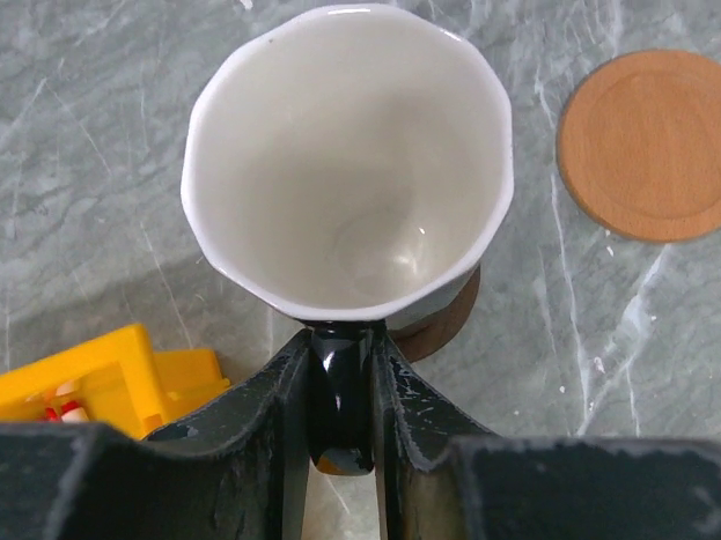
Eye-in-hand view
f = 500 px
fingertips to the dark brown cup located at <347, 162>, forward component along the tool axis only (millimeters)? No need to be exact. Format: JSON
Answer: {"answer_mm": 58}
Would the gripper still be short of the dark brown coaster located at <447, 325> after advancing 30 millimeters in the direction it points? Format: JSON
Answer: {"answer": true}
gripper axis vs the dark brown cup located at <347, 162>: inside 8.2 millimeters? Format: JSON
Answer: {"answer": false}
